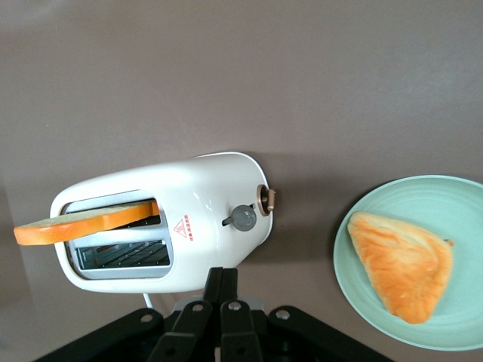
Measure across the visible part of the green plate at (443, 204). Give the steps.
True span ≈ 19.6 cm
Opposite edges: (408, 178), (408, 342)
Span in the image = 342 - 178 = 164 px
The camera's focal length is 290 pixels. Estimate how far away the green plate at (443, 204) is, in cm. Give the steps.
Depth = focal length × true span / span in the image = 290 × 19.6 / 164 = 34.7 cm
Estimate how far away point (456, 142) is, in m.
0.313
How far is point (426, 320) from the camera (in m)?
0.337
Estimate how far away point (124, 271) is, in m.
0.313
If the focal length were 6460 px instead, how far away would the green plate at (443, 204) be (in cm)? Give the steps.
Depth = focal length × true span / span in the image = 6460 × 19.6 / 164 = 772.0 cm
